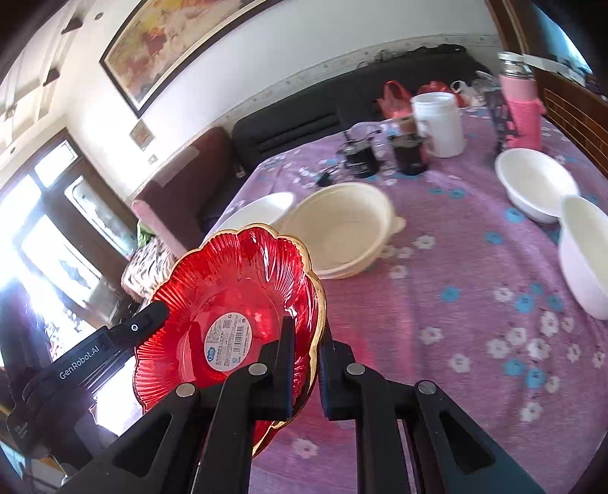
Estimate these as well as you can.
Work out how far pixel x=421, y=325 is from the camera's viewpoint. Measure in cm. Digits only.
19.9
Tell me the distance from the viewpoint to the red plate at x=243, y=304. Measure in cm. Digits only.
16.1
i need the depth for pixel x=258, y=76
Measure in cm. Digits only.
128.2
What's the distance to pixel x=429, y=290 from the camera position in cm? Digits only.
21.7
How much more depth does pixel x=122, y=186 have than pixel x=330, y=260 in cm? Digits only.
210.1
